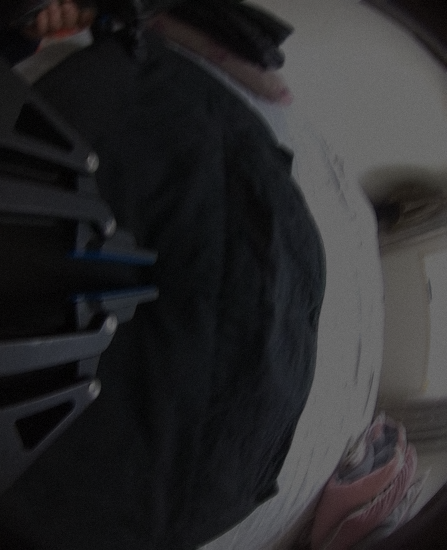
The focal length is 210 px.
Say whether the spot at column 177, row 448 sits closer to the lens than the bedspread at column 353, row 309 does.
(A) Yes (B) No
(A)
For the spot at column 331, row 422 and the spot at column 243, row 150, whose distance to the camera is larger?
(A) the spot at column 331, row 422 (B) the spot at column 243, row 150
(A)
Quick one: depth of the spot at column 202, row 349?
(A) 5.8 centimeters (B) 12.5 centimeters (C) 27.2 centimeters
(B)
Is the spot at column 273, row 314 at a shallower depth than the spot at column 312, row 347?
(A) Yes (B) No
(A)
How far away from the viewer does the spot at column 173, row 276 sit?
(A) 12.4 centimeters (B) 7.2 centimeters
(A)
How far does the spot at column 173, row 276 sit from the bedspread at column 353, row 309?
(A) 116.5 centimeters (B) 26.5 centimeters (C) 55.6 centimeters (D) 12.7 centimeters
(C)
